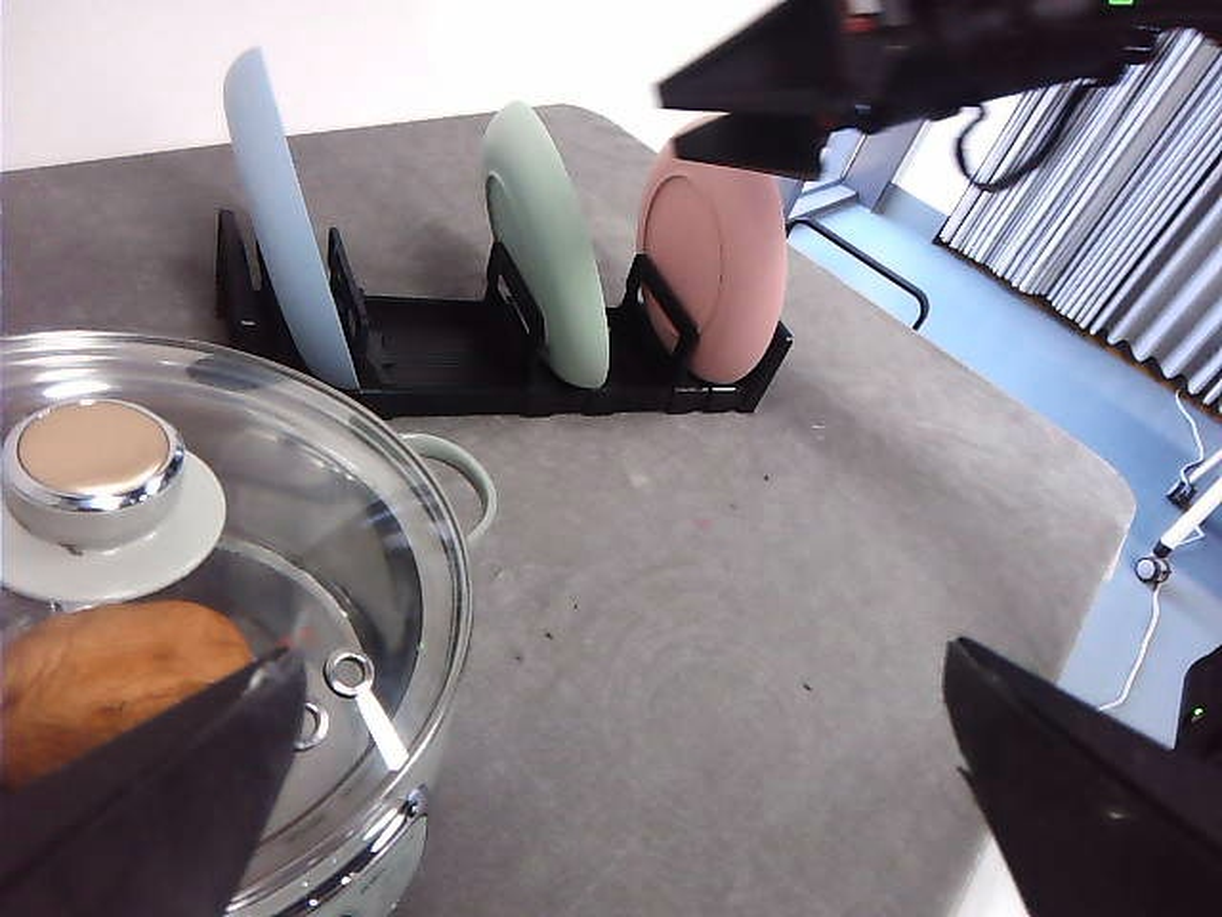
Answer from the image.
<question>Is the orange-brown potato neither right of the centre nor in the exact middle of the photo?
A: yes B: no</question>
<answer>A: yes</answer>
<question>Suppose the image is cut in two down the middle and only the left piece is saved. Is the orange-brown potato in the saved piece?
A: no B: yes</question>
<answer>B: yes</answer>
